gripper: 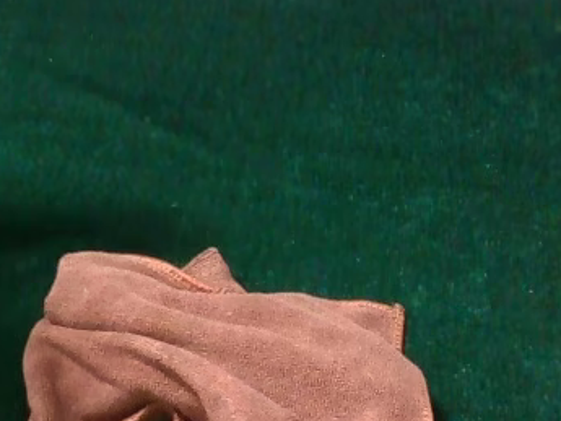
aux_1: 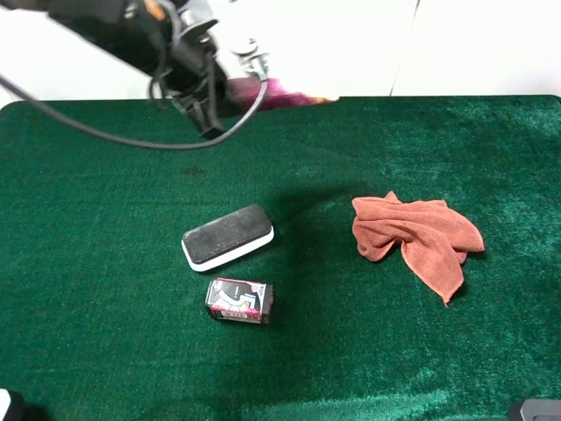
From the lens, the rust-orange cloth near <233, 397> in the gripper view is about 41cm away.
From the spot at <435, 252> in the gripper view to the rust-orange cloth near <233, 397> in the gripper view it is 15cm.
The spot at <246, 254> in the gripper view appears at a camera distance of 51cm.
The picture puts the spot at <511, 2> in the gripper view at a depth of 65cm.
